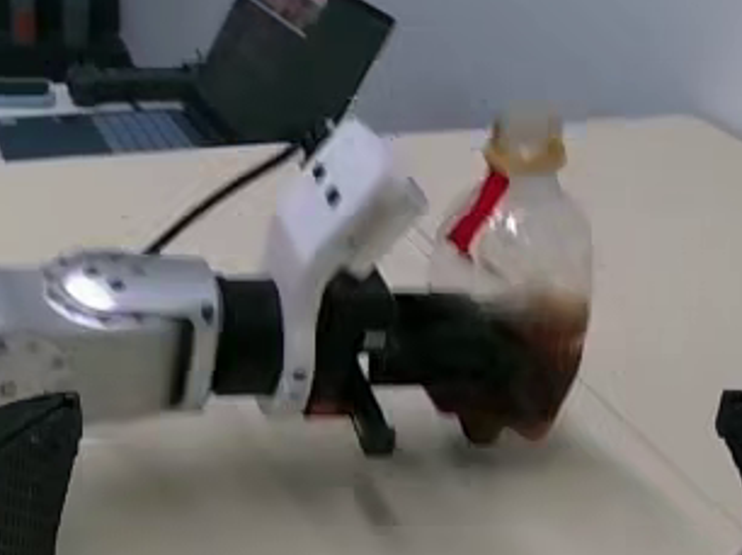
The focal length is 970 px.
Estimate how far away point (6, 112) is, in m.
1.031
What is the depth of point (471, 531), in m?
0.401
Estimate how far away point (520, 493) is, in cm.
42.5
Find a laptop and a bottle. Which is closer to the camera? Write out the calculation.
Laptop: pixel (297, 47), depth ≈ 96.0 cm
Bottle: pixel (512, 248), depth ≈ 40.6 cm
Compare the depths: 40.6 < 96.0
Closer: bottle
